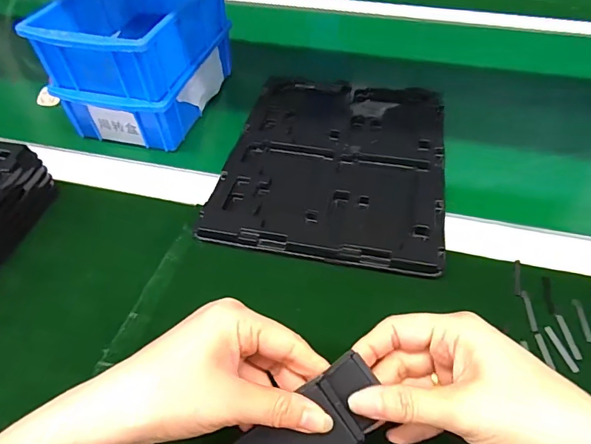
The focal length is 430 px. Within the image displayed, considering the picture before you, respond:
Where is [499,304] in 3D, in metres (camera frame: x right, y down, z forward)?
(0.162, 0.065, 0.334)

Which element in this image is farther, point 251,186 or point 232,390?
point 251,186

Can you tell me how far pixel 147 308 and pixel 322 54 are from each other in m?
0.43

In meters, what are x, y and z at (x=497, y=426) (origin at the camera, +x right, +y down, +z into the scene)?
(0.091, 0.092, 0.189)

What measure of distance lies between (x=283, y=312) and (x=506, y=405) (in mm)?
189

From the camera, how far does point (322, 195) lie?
0.41m

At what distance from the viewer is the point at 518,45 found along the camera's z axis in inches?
22.44

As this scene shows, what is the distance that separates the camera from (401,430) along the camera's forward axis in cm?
24.3

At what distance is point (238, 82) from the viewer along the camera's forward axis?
1.849 feet

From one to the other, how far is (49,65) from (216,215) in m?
0.22

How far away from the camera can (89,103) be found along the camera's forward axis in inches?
17.75

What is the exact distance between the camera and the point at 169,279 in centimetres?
36.1

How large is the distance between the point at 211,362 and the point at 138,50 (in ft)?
0.97

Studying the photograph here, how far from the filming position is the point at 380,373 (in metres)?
0.24

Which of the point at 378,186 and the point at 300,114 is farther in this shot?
the point at 300,114

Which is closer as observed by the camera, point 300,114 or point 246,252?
point 246,252

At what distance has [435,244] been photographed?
0.36 m

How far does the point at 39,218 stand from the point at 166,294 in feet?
0.52

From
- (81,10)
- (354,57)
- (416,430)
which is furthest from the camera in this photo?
(354,57)

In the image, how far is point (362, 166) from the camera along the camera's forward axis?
434mm

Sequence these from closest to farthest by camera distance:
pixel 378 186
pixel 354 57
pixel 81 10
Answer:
1. pixel 378 186
2. pixel 81 10
3. pixel 354 57

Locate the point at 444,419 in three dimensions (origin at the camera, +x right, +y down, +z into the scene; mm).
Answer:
(71, 93, 199)

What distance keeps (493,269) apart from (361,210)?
122 millimetres
